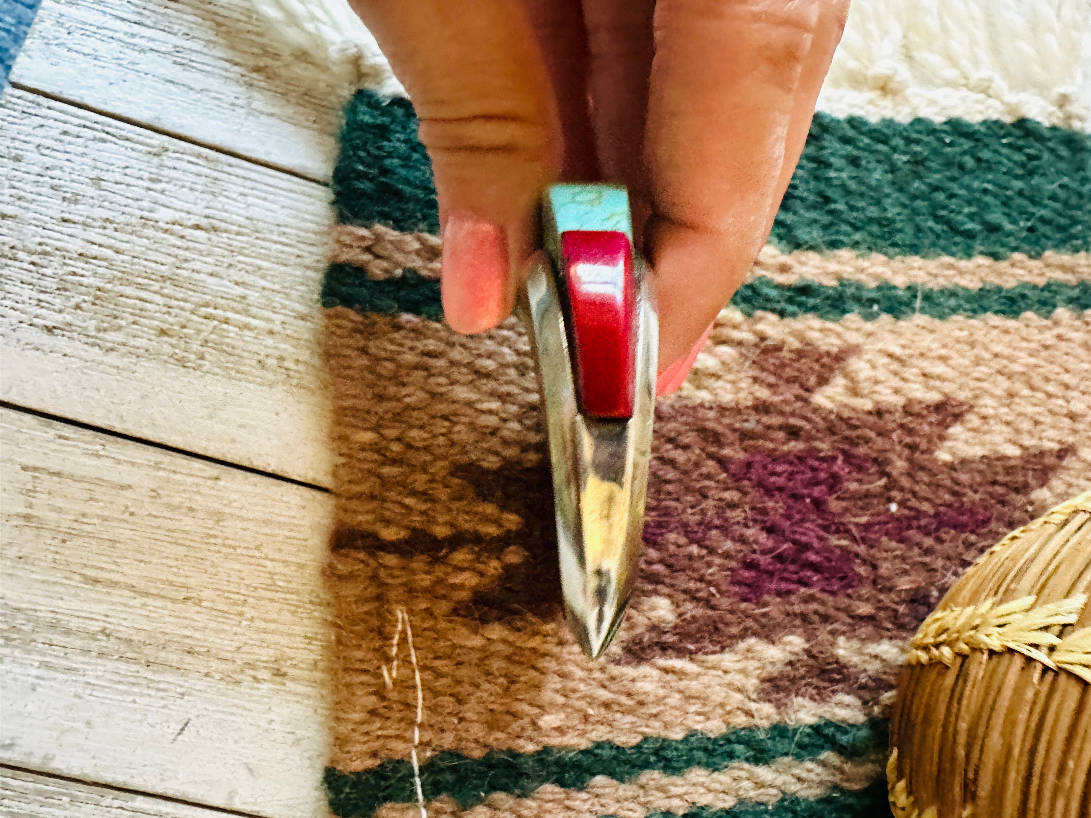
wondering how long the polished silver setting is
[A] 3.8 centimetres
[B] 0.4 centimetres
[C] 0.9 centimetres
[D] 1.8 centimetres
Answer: A
